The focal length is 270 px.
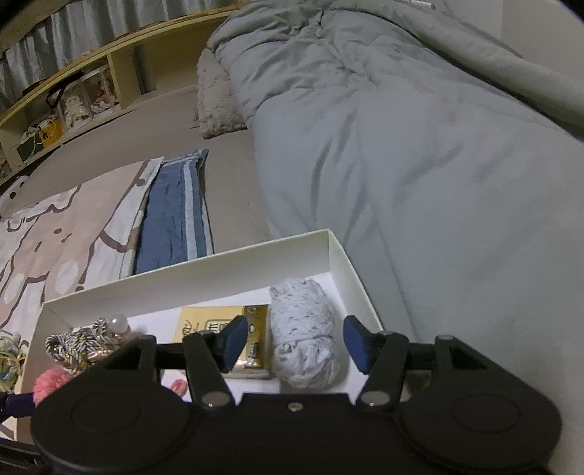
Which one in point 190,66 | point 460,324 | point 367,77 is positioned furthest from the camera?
point 190,66

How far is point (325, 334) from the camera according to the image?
0.167 metres

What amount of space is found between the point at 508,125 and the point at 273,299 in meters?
0.241

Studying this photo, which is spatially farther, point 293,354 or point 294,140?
point 294,140

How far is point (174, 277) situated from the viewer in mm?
214

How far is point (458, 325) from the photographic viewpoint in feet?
0.379

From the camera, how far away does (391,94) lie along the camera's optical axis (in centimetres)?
23.8

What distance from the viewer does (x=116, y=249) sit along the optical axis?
28.8cm

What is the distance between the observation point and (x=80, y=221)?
353 millimetres

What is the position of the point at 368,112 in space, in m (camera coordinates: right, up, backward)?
(0.071, 0.141, -0.239)

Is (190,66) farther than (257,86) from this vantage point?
Yes

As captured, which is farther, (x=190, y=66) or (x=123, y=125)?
(x=190, y=66)

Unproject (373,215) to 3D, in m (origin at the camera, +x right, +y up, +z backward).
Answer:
(0.056, 0.028, -0.195)

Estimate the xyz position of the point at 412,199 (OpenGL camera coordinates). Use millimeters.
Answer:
(75, 35, -164)

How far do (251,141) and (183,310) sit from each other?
1.384 feet

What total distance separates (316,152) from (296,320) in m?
0.174

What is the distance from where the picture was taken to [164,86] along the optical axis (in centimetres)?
93.8

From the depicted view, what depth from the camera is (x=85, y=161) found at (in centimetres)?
55.9

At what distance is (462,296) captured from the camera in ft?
0.390

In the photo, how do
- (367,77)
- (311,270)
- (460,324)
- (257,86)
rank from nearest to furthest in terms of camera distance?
1. (460,324)
2. (311,270)
3. (367,77)
4. (257,86)

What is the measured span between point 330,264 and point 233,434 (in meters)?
0.197

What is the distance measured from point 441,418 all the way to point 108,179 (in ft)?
1.884

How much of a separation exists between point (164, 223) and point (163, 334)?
16.6 cm
